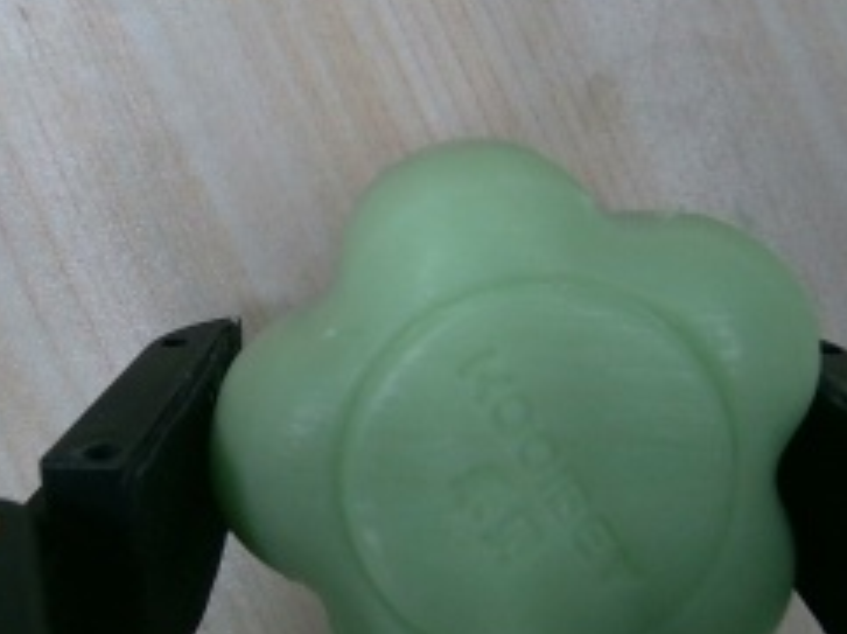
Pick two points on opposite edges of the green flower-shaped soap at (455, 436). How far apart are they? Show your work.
True span ≈ 5.4 cm
Endpoints: (218, 406), (771, 476)
Apparent span = sqrt((771 - 218)^2 + (476 - 406)^2) = 557 px
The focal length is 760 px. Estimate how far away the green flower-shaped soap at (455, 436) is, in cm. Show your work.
Distance from the camera = focal length * true span / apparent span = 760 * 5.4 / 557 = 7.4 cm
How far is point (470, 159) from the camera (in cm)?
7.3
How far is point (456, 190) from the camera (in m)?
0.071
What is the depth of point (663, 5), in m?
0.105
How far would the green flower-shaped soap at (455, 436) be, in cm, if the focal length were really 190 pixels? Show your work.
Distance from the camera = focal length * true span / apparent span = 190 * 5.4 / 557 = 1.8 cm
